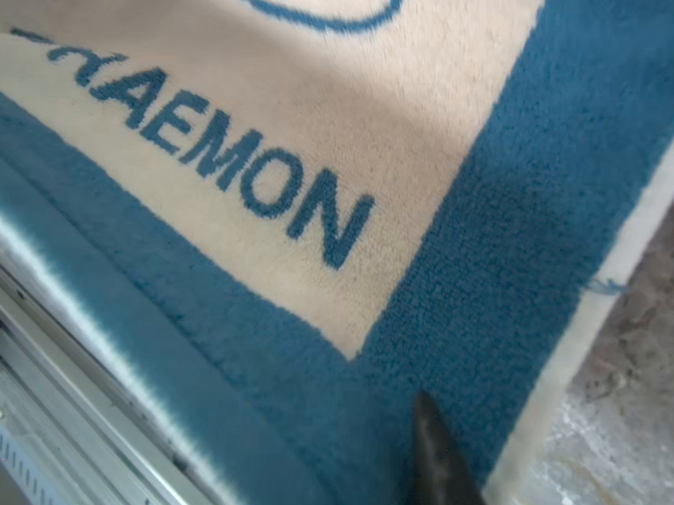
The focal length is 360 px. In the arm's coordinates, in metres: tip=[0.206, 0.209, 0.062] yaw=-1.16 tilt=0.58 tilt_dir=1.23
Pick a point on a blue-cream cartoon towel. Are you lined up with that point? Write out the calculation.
Blue-cream cartoon towel: at (320, 135)
Going straight down, the gripper lands at: (412, 354)
Gap right in the image ≈ -0.034 m
Gap up in the image ≈ 0.072 m
Image right, in the arm's axes = (cos(yaw), sin(yaw)) = (cos(-1.16), sin(-1.16)) = (0.399, -0.917)
Image up, in the arm's axes = (-sin(yaw), cos(yaw)) = (0.917, 0.399)
Move = gap right · image right + gap up · image up = -0.034 · (0.399, -0.917) + 0.072 · (0.917, 0.399) = (0.052, 0.060) m
Target = tip + move = (0.206, 0.209) + (0.052, 0.060) = (0.258, 0.269) m
Distance to move = √(0.052² + 0.060²) = 0.079 m
Lined up (within 0.02 m)? 0.079 ≥ 0.02, so no
